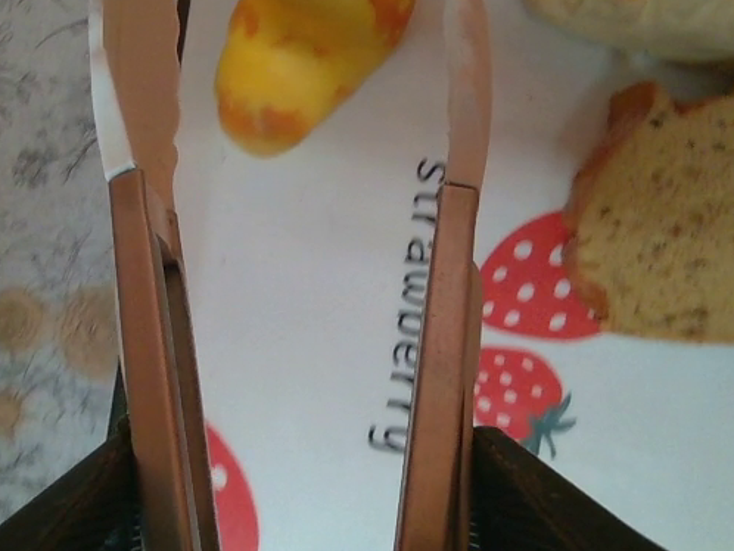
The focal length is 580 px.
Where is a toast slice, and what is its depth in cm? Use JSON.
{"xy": [681, 217], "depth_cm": 17.5}
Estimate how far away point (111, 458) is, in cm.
7.9
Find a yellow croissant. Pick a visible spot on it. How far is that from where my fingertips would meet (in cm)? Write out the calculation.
Where the fingertips would meet: pixel (304, 458), depth ≈ 9.6 cm
Yellow croissant: pixel (320, 11), depth ≈ 18.4 cm
Ahead = object depth - fingertip depth = 18.4 - 9.6 = 8.8 cm
Right of the fingertips ≈ 0.7 cm
Down from the fingertips ≈ -11.4 cm
Distance = √(ahead² + right² + down²) = √(8.8² + 0.7² + (-11.4)²) = 14.4 cm
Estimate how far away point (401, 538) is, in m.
0.08
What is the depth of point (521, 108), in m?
0.21
